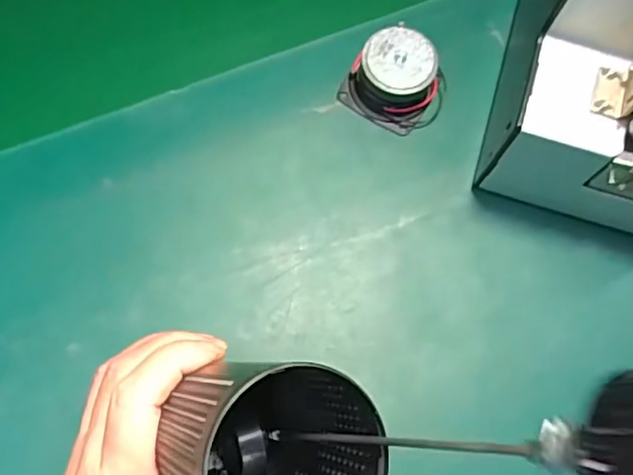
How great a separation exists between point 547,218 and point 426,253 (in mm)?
83

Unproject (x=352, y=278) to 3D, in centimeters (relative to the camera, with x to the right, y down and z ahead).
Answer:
(2.0, 2.3, 36.0)

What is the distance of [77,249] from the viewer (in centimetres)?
35.7

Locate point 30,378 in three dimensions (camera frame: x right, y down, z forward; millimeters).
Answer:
(-151, 75, 334)

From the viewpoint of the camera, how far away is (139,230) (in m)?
0.363

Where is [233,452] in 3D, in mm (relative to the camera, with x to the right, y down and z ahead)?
(-29, 74, 217)

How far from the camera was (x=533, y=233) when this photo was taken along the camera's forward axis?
37.9 cm

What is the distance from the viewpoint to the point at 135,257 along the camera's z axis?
14.14 inches

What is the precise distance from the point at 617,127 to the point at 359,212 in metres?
0.143

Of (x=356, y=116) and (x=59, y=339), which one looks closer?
(x=59, y=339)

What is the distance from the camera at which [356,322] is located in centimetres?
35.2

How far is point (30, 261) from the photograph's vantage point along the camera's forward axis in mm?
354

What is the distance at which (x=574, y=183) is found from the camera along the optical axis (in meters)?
0.336

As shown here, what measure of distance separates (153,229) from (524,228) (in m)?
0.219

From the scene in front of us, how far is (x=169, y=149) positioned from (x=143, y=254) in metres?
0.064

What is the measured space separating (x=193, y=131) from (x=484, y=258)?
0.187 metres

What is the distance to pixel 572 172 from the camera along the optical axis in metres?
0.331

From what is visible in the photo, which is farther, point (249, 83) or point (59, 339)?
point (249, 83)

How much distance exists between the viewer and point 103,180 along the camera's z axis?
0.368 meters

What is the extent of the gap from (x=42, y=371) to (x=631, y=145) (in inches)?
12.60
